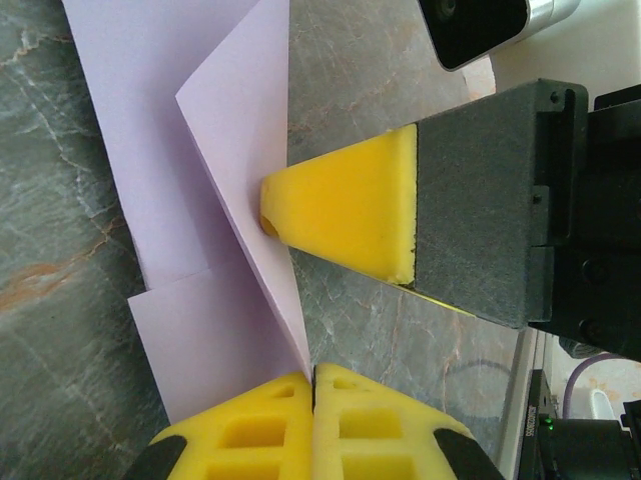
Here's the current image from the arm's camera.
For alignment with the paper at (214, 344), is a left correction of the hand required? Answer in JSON.
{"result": true}
